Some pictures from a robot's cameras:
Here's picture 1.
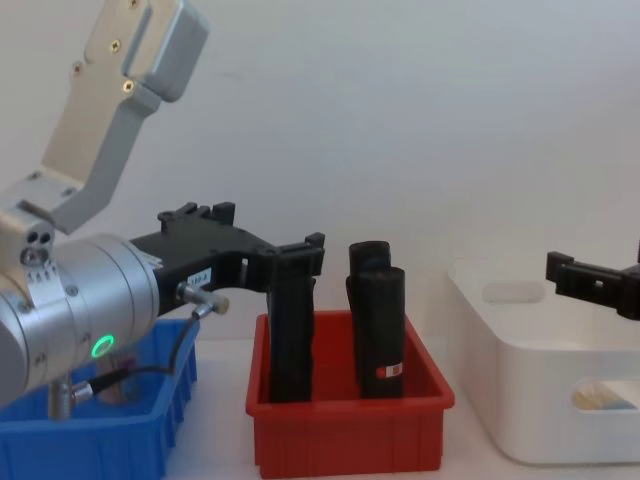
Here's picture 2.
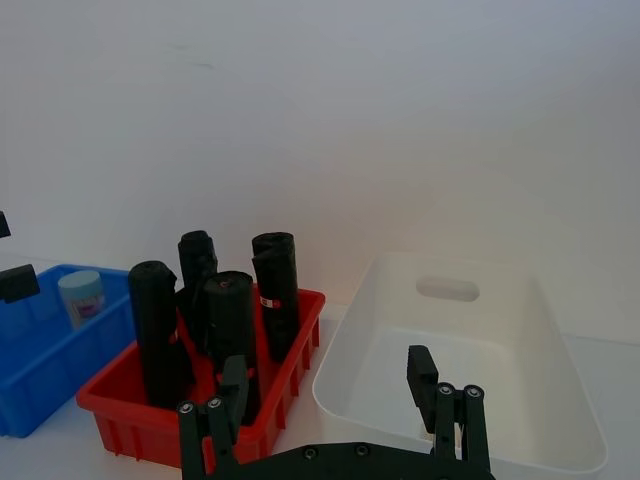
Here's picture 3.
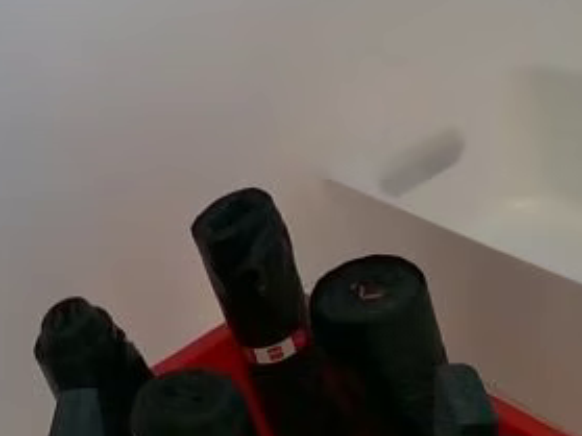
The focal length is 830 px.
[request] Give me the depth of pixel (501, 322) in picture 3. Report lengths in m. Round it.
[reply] Somewhere near 0.44 meters.
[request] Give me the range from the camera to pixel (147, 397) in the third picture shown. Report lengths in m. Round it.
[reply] The depth is 0.29 meters.
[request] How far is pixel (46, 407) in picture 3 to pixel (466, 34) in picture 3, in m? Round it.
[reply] 0.42 meters
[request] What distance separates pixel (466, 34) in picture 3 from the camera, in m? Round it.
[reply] Looks like 0.66 meters.
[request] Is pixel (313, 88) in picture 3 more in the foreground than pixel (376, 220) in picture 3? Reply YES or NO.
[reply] NO
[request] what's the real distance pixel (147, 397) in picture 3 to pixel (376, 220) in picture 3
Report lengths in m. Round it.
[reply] Roughly 0.24 meters in a straight line.
